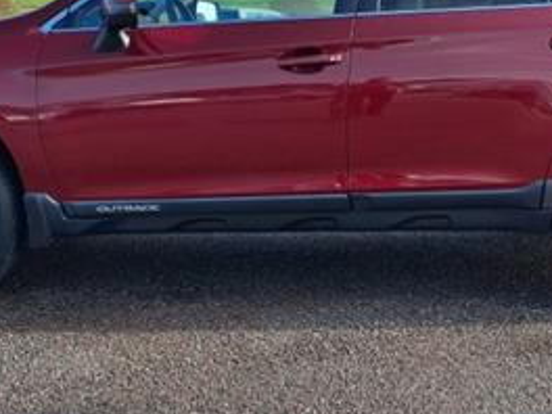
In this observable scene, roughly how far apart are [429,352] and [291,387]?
62 centimetres

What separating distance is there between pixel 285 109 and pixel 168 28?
622mm

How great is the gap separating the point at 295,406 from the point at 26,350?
1223 mm

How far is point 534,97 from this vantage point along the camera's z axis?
4344 mm

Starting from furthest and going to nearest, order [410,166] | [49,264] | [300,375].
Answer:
[49,264]
[410,166]
[300,375]

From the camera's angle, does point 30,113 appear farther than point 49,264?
No

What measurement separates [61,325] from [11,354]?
1.26 feet

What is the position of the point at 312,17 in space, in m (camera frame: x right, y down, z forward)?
(0.16, -0.81, 4.45)

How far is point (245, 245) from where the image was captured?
5846mm

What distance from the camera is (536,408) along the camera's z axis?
11.2ft

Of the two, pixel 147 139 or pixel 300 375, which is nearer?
pixel 300 375

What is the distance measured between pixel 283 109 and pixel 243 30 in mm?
385

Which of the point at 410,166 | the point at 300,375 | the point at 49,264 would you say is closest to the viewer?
the point at 300,375

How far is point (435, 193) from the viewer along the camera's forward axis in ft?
14.6

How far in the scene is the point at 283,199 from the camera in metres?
4.49

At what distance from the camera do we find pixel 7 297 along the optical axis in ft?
16.1

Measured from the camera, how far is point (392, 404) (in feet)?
11.4

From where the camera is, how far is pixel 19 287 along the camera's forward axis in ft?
16.6

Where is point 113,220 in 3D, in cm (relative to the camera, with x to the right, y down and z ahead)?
(-69, 5, 458)

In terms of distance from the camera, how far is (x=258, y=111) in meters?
4.42

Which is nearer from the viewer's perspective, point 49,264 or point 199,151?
point 199,151

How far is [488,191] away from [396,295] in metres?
0.67

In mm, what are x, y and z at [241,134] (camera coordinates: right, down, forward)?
(-145, -308, 4443)
